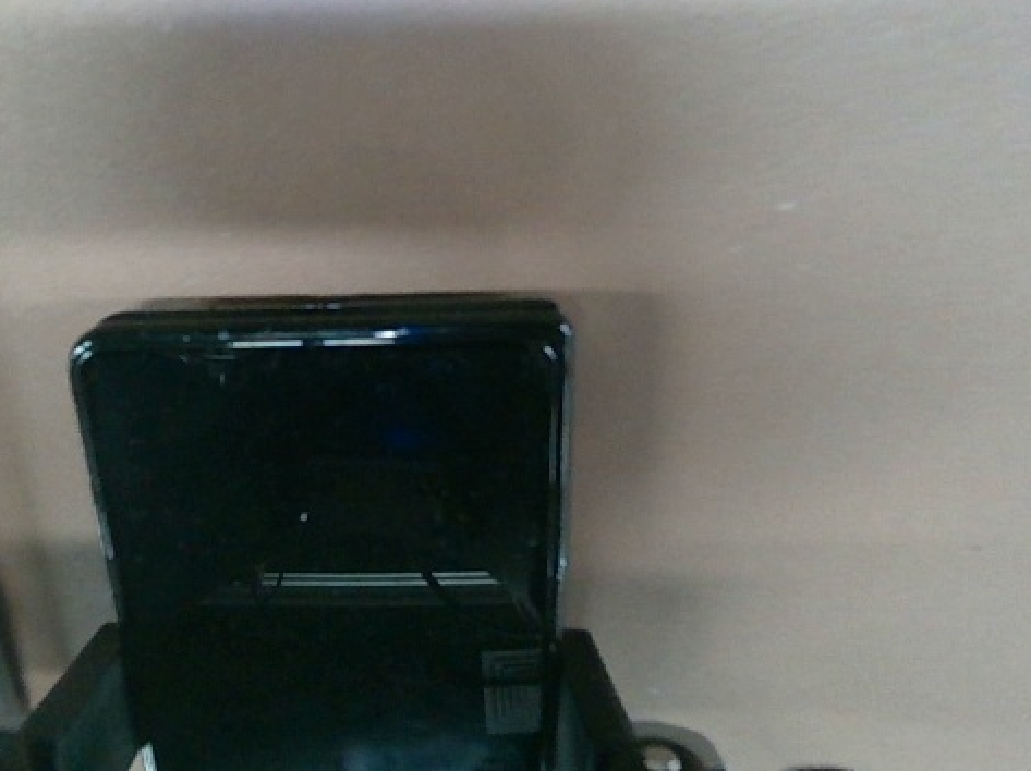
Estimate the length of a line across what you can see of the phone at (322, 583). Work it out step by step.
Physical size ≈ 6.9 cm
Opposite edges: (114, 583), (559, 583)
Size in pixels = 559 - 114 = 445 px
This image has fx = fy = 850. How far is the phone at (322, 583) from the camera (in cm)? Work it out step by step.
Distance from the camera = focal length · physical size / size in pixels = 850 · 6.9 / 445 = 13.2 cm
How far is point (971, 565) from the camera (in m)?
0.137
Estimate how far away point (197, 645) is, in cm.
13.5
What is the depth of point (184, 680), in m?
0.137
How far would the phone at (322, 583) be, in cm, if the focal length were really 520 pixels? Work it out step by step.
Distance from the camera = focal length · physical size / size in pixels = 520 · 6.9 / 445 = 8.1 cm
